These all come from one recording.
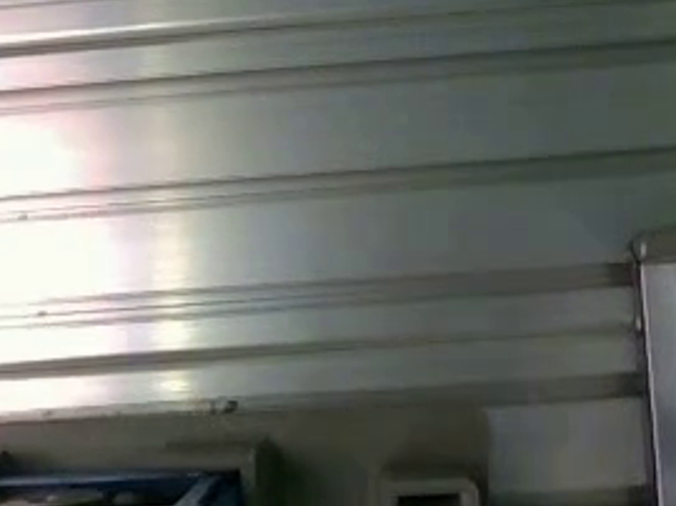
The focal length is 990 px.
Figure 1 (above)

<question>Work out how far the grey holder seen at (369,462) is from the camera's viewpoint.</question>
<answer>35.1cm</answer>
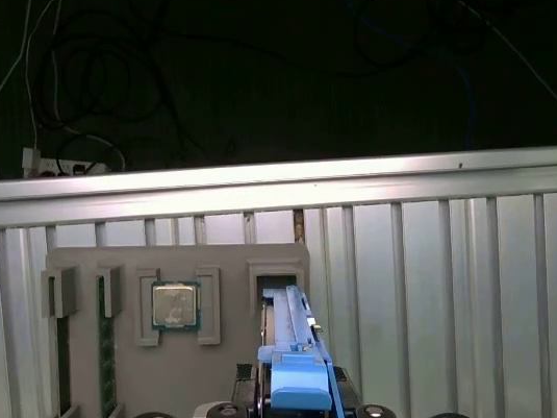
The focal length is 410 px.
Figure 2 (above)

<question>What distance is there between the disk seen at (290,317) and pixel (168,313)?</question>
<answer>15.2cm</answer>
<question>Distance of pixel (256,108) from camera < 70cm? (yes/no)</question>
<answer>No</answer>
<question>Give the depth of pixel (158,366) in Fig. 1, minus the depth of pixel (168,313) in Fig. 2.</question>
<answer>4.9cm</answer>
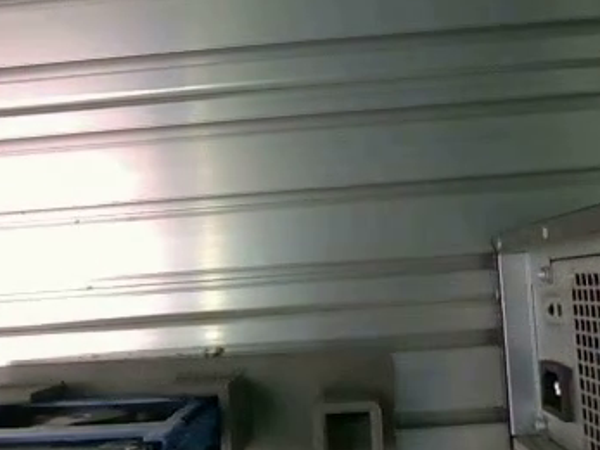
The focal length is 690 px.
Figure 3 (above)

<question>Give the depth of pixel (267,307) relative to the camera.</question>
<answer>35.8cm</answer>
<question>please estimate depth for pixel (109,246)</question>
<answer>36.4cm</answer>
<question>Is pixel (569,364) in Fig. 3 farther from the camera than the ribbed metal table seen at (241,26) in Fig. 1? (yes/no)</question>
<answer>No</answer>
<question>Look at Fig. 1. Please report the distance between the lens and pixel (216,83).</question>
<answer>36.3cm</answer>
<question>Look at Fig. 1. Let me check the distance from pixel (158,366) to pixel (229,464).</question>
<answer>5.9cm</answer>
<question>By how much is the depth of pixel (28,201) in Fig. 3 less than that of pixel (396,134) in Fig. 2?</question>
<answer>81.5cm</answer>
